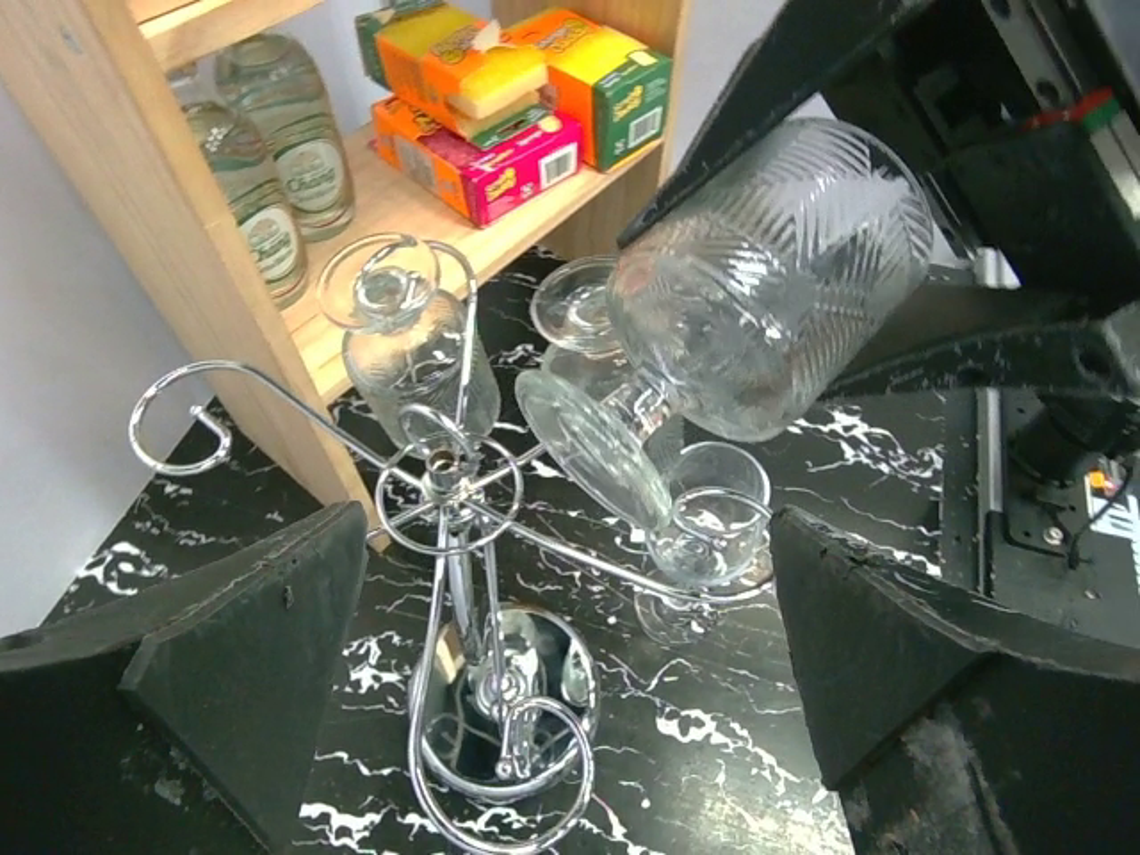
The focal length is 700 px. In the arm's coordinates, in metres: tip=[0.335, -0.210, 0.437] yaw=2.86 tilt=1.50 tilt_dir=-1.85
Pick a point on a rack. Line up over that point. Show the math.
Rack: at (84, 63)
Where the gripper would land: (579, 815)
Offset right in the picture ≈ -0.192 m
Offset up in the picture ≈ 0.202 m
Picture right, in the arm's axes = (cos(yaw), sin(yaw)) = (cos(2.86), sin(2.86)) = (-0.961, 0.278)
Picture up, in the arm's axes = (-sin(yaw), cos(yaw)) = (-0.278, -0.961)
Move = offset right × picture right + offset up × picture up = -0.192 × (-0.961, 0.278) + 0.202 × (-0.278, -0.961) = (0.128, -0.247) m
New position = tip + move = (0.335, -0.210) + (0.128, -0.247) = (0.463, -0.457) m
Distance to move = √(0.128² + (-0.247)²) = 0.278 m
Lined up before the move (within 0.02 m)? 0.278 ≥ 0.02, so no
